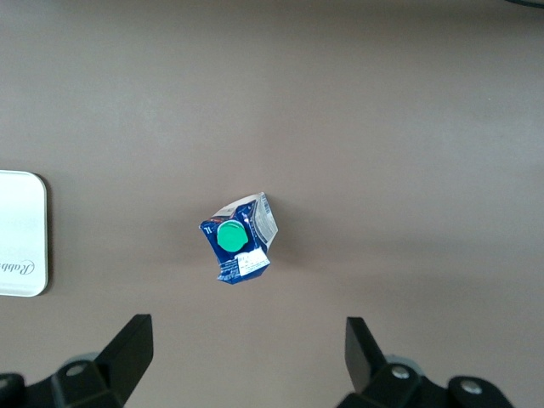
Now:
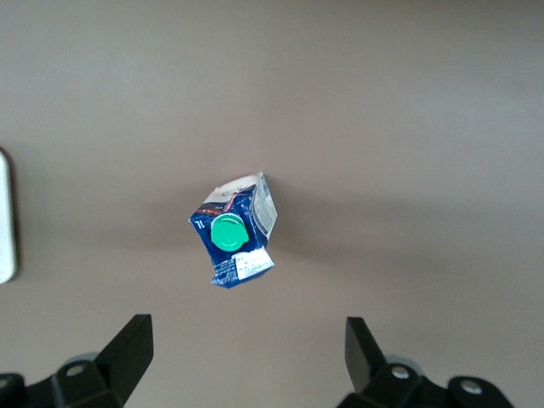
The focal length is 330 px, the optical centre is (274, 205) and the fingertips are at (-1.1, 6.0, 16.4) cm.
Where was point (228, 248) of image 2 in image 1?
[231, 249]
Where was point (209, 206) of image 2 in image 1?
[216, 218]
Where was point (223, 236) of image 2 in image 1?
[227, 239]
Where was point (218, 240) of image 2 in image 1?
[223, 242]
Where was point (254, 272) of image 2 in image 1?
[253, 269]
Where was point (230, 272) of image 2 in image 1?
[233, 270]
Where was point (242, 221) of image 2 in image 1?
[242, 226]
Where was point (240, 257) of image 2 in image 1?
[241, 257]
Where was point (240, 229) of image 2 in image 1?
[241, 232]
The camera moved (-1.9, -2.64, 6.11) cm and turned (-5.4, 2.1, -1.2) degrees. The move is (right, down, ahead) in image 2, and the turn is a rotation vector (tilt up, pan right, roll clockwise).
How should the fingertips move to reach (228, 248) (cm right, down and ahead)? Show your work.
Same point in image 1: (231, 249)
Lens distortion: small
Without the rotation = (231, 249) rotated by (5.4, -2.1, 1.2) degrees = (218, 217)
Disparity in y = 217 - 248 = -31 px
Pixels from centre = 217 - 205 = 12 px
Depth = (focal length * move down - pixels from centre * move ahead) / disparity = (330 * (-2.64) - 12 * 6.11) / (-31) = (-871.2 - 73.32) / (-31) = -944.52 / (-31) = 30.5 cm
Right of the camera = (x - centre x) * depth / focal length = (228 - 274) * 30.5 / 330 = -4.3 cm
Down from the camera = (y - centre y) * depth / focal length = (248 - 205) * 30.5 / 330 = 4.0 cm
From the fingertips = (right, down, depth) - fingertips = (-4.3, 4.0, 30.5) - (-1.1, 6.0, 16.4) = (-3.2, -2.0, 14.1) cm
Would closing now pinch that exact spot? no
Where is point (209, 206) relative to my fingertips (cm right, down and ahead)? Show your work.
Same point in image 1: (216, 218)
Lens distortion: small
Without the rotation = (216, 218) rotated by (5.4, -2.1, 1.2) degrees = (203, 185)
Disparity in y = 185 - 206 = -21 px
Pixels from centre = 185 - 205 = -20 px
Depth = (focal length * move down - pixels from centre * move ahead) / disparity = (330 * (-2.64) - (-20) * 6.11) / (-21) = (-871.2 - (-122.2)) / (-21) = -749 / (-21) = 35.7 cm
Right of the camera = (x - centre x) * depth / focal length = (209 - 274) * 35.7 / 330 = -7.0 cm
Down from the camera = (y - centre y) * depth / focal length = (206 - 205) * 35.7 / 330 = 0.1 cm
From the fingertips = (right, down, depth) - fingertips = (-7.0, 0.1, 35.7) - (-1.1, 6.0, 16.4) = (-5.9, -5.9, 19.3) cm
Would closing now pinch that exact spot? no
